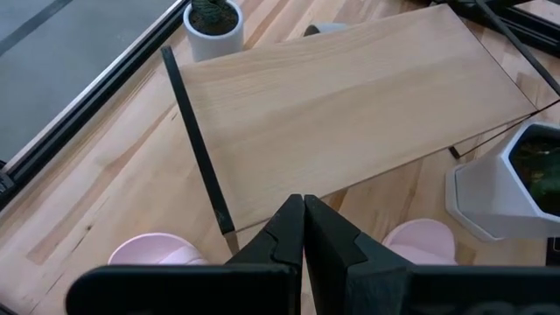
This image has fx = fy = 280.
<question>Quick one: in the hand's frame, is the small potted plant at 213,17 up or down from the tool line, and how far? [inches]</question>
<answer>Up: 4.5 inches.</answer>
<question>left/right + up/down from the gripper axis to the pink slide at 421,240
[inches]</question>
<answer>Right: 7.4 inches, then down: 7.4 inches.</answer>
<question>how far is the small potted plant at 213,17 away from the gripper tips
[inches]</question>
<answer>16.3 inches.</answer>
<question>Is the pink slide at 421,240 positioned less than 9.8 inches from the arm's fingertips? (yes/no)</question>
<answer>No.</answer>
